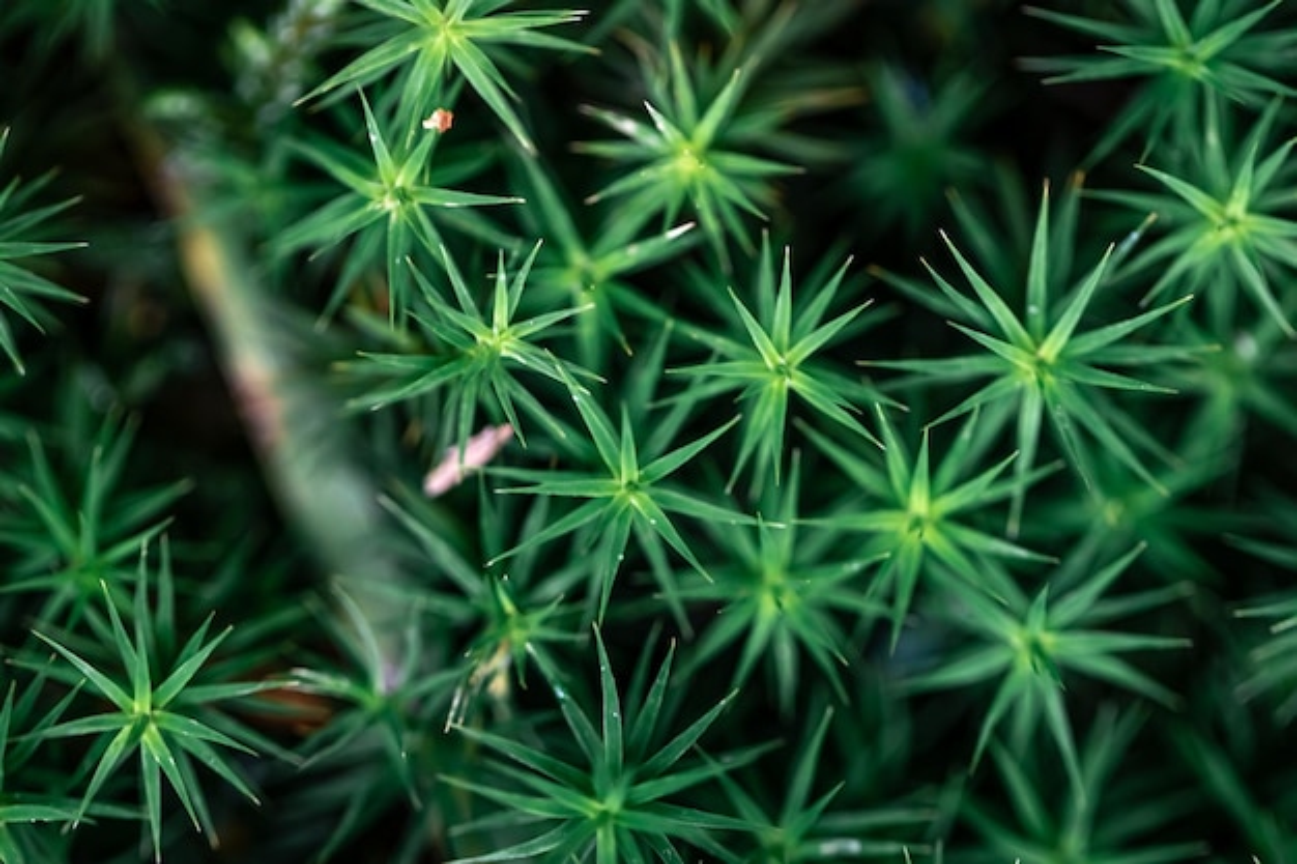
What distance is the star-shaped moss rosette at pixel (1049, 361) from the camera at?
approx. 13 centimeters
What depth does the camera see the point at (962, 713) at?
approx. 15 centimeters
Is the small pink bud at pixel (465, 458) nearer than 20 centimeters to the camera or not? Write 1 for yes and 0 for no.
1
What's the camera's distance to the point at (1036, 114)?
approx. 15 centimeters
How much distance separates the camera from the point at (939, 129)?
approx. 15 centimeters
